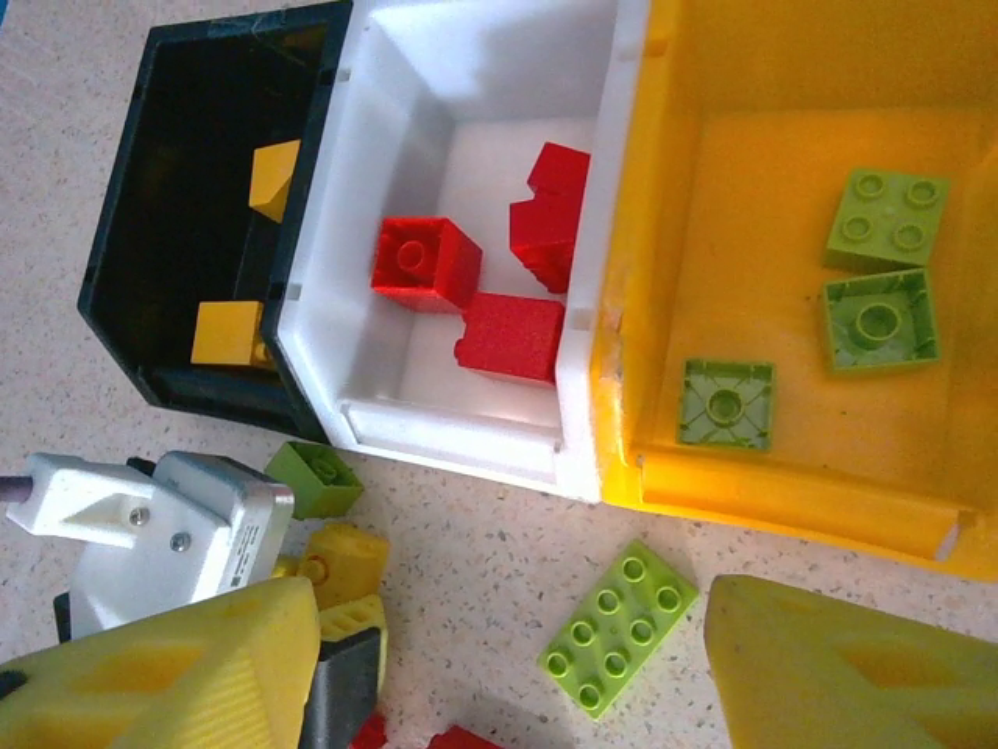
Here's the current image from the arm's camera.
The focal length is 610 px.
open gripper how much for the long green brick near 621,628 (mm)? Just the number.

31

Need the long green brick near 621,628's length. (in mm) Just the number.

63

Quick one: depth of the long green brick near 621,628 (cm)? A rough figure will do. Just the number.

23

